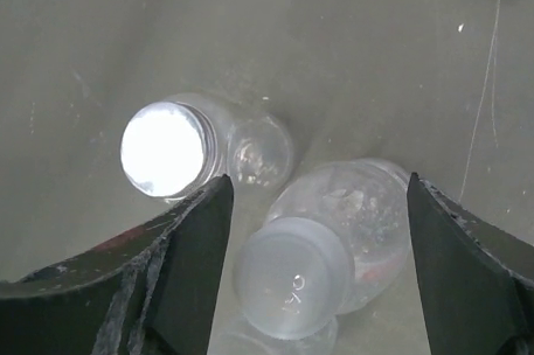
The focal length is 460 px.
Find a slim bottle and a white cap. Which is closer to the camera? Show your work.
Slim bottle: pixel (187, 138), depth ≈ 24.0 cm
White cap: pixel (293, 266), depth ≈ 12.4 cm
Depths: 12.4 < 24.0
Closer: white cap
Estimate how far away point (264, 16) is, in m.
0.38
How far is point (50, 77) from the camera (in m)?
0.42
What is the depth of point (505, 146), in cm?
32.6
